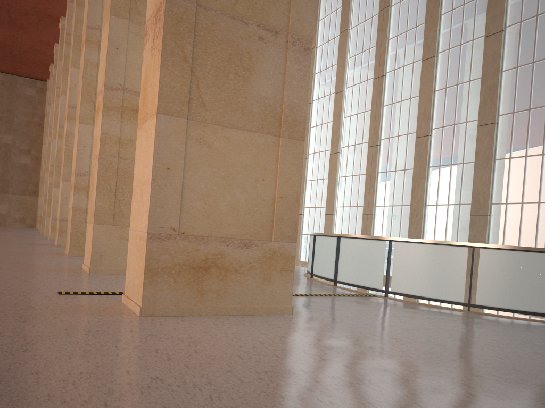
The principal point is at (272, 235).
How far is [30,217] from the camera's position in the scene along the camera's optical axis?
5523 cm

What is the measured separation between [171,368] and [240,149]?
481 cm

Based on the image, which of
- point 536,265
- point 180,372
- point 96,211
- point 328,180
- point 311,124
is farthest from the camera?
point 311,124

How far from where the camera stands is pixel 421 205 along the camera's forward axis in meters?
20.8

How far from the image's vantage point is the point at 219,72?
28.4 feet

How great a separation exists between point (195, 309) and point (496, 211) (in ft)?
44.5

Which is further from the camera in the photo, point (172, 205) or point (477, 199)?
point (477, 199)

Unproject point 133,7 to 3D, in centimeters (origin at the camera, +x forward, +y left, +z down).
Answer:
(1423, 421, -688)

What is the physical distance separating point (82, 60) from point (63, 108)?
12.8m

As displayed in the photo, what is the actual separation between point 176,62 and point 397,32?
59.7 feet

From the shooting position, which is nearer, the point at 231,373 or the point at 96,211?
the point at 231,373

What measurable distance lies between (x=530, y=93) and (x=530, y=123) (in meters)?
1.11

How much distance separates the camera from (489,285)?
1180cm

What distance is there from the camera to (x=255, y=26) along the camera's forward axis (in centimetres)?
896

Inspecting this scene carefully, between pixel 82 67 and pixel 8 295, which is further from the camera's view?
pixel 82 67

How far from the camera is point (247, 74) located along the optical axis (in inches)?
351

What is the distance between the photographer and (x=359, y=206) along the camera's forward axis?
81.2 feet

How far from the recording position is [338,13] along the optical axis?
91.0 feet

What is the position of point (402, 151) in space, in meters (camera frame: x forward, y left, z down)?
(22.29, -6.13, -3.97)

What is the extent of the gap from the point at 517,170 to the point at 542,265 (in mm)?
6910

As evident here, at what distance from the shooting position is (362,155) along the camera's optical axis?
81.5 ft

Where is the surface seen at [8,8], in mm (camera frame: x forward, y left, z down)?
(36279, 20355, -17486)

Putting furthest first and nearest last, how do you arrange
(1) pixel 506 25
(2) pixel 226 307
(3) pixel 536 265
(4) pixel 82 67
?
(4) pixel 82 67 → (1) pixel 506 25 → (3) pixel 536 265 → (2) pixel 226 307
